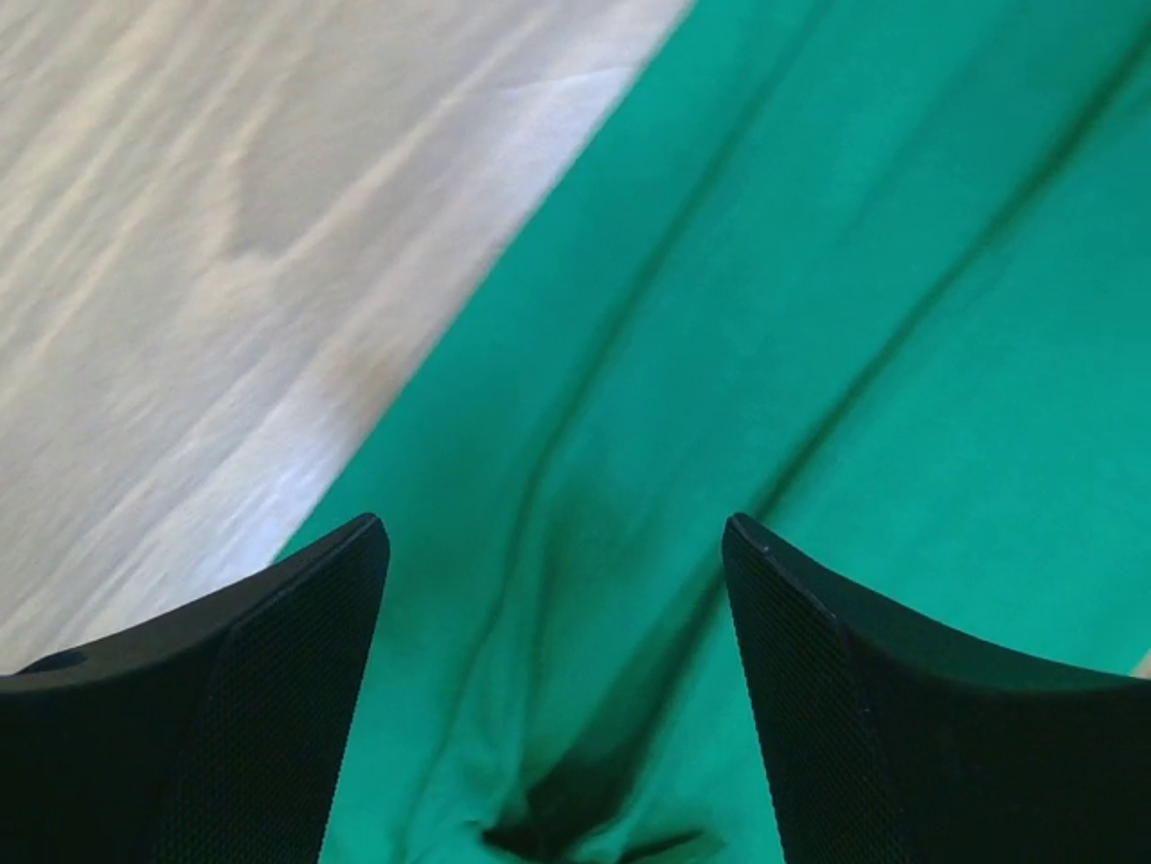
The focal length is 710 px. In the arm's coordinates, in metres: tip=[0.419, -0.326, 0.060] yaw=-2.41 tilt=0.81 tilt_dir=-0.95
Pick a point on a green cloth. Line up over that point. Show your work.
Green cloth: pixel (829, 296)
Where the gripper would land: (541, 490)
Offset right in the image ~ 0.079 m
Offset up in the image ~ 0.052 m
Image right, in the arm's axes = (cos(yaw), sin(yaw)) = (cos(-2.41), sin(-2.41)) = (-0.744, -0.668)
Image up, in the arm's axes = (-sin(yaw), cos(yaw)) = (0.668, -0.744)
Move = offset right * image right + offset up * image up = 0.079 * (-0.744, -0.668) + 0.052 * (0.668, -0.744) = (-0.024, -0.091) m
Target = tip + move = (0.419, -0.326) + (-0.024, -0.091) = (0.395, -0.417) m
Distance to move = sqrt((-0.024)**2 + (-0.091)**2) = 0.094 m
Lined up before moving (within 0.02 m)? 0.094 >= 0.02, so no
